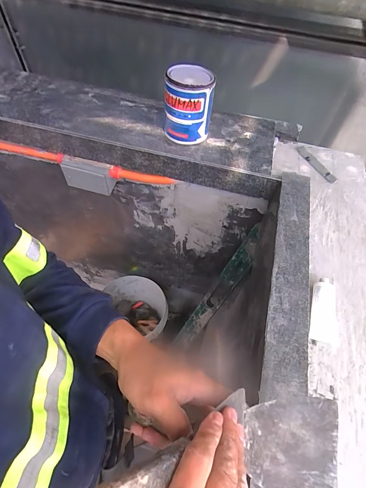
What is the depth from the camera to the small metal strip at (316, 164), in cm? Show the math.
Edge pixels: (297, 146), (334, 182)
Actual size across the line of sight ~ 11.8 cm
Apparent size = sqrt((334 - 297)**2 + (182 - 146)**2) = 52 px
Focal length ~ 270 px
Distance = focal length * actual size / apparent size = 270 * 11.8 / 52 = 61.3 cm
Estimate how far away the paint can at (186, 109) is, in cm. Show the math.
Edge pixels: (191, 64), (187, 145)
Actual size across the line of sight ~ 17.4 cm
Apparent size = sqrt((191 - 187)**2 + (145 - 64)**2) = 81 px
Distance = focal length * actual size / apparent size = 270 * 17.4 / 81 = 58.0 cm
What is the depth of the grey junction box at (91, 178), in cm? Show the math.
Edge pixels: (60, 166), (116, 181)
Actual size across the line of sight ~ 14.7 cm
Apparent size = sqrt((116 - 60)**2 + (181 - 166)**2) = 58 px
Distance = focal length * actual size / apparent size = 270 * 14.7 / 58 = 68.4 cm
